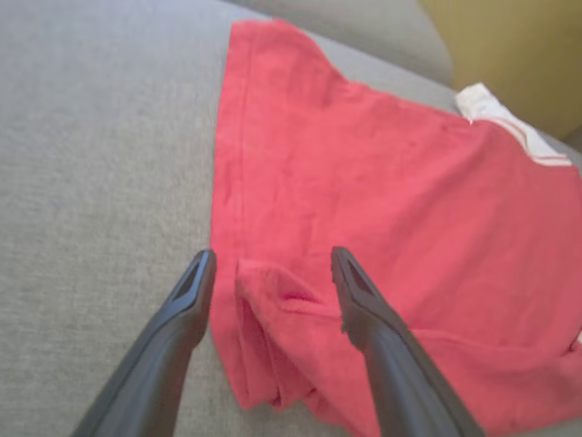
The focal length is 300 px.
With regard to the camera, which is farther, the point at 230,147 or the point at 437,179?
the point at 437,179

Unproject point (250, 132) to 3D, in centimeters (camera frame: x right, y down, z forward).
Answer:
(-2.6, -5.4, 18.7)

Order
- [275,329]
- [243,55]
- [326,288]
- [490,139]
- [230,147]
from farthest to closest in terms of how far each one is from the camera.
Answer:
[490,139], [243,55], [230,147], [326,288], [275,329]

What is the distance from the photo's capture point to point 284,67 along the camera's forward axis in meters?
0.220

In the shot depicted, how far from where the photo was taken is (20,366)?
0.095 m

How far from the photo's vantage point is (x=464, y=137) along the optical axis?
0.275 m

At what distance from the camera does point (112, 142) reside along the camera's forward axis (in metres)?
0.152

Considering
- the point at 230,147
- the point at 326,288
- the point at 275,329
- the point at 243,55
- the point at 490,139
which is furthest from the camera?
the point at 490,139

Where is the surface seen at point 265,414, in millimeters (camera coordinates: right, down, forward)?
(-11, 84, 121)

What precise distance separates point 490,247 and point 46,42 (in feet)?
1.080

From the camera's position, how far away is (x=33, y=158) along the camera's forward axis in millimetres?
132

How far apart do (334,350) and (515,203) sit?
0.239 metres

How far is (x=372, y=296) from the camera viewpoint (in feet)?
0.275

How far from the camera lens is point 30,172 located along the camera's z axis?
128 millimetres

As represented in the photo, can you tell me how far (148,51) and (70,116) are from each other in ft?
0.269

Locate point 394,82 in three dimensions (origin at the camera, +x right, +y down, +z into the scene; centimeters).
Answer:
(11.1, -14.7, 33.2)

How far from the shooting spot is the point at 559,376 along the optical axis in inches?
6.69

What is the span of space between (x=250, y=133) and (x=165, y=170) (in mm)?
59

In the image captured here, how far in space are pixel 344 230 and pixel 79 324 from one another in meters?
0.137

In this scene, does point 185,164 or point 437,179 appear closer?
point 185,164

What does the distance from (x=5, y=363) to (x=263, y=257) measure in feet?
0.353

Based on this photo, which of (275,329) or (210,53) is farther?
(210,53)

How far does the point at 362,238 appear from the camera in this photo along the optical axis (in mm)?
178
